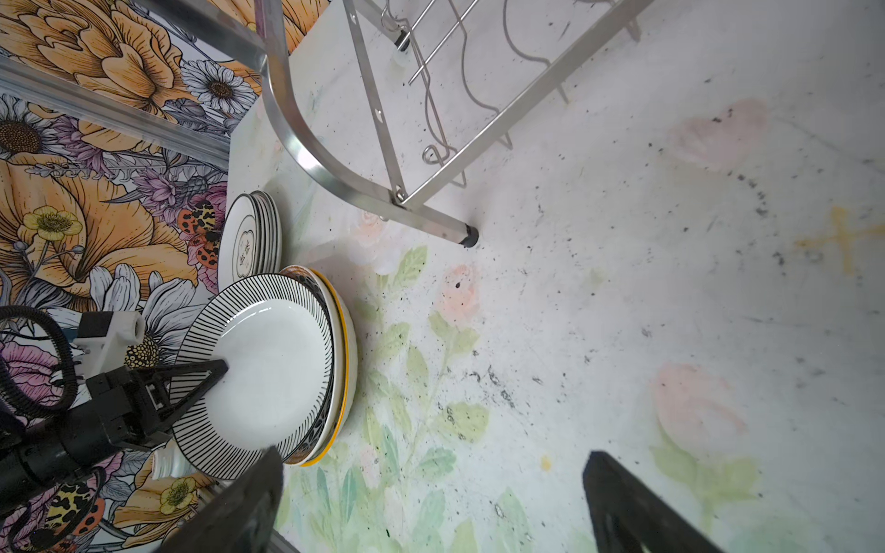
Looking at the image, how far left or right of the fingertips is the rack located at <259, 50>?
Left by 0.087 metres.
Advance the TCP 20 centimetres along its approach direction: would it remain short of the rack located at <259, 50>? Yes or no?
No.
